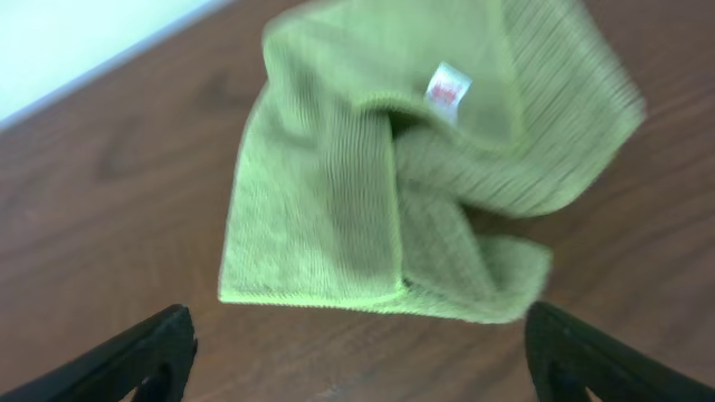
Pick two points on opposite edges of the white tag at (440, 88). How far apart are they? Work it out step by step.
Actual size ≈ 1.9 cm
Edge pixels: (429, 83), (460, 98)
Apparent size = √((460 − 429)² + (98 − 83)²) = 34 px
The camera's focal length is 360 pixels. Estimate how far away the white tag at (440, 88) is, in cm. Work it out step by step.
Depth = focal length × actual size / apparent size = 360 × 1.9 / 34 = 20.1 cm
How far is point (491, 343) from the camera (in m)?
0.165
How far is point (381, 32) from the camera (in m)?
0.222
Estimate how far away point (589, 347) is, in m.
0.066
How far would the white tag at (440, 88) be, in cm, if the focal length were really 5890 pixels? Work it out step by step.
Depth = focal length × actual size / apparent size = 5890 × 1.9 / 34 = 329.1 cm
